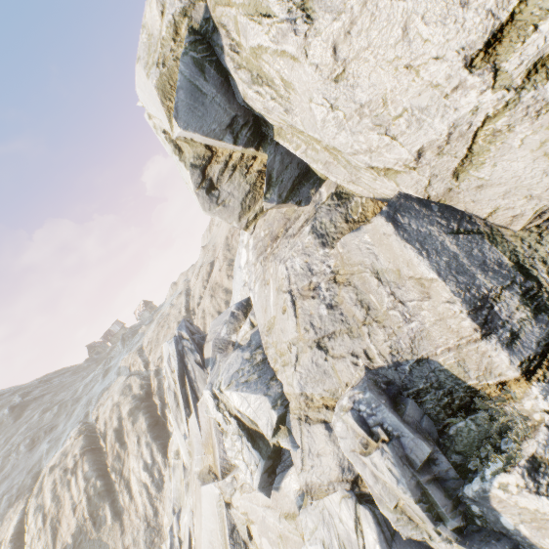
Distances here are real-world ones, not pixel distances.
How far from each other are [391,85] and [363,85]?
0.64 metres

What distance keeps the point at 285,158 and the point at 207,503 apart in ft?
57.4

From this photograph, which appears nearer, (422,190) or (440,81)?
(440,81)

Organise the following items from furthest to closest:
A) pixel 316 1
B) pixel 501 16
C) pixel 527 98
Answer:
1. pixel 316 1
2. pixel 527 98
3. pixel 501 16

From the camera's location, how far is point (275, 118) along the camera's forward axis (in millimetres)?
10059

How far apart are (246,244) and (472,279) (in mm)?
11194

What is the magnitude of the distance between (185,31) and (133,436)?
32.0 meters

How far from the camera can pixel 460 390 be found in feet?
26.4

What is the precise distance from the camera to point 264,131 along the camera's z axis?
465 inches

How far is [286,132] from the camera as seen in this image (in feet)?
35.9

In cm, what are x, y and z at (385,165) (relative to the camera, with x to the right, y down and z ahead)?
(299, -293, 842)

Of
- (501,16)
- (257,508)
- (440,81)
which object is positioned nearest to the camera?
(501,16)

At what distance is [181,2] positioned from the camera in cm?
982

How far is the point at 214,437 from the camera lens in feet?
54.6

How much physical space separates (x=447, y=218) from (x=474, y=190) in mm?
914

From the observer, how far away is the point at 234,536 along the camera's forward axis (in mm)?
14445

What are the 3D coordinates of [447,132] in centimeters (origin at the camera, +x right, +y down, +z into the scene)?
(376, -307, 676)

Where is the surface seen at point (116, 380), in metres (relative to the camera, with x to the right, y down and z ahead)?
(-21.88, 14.74, 43.53)

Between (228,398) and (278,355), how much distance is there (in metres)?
3.41

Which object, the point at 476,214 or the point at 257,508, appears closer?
the point at 476,214

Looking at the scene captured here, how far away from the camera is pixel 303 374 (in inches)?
455

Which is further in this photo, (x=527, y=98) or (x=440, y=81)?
(x=440, y=81)

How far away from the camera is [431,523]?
292 inches
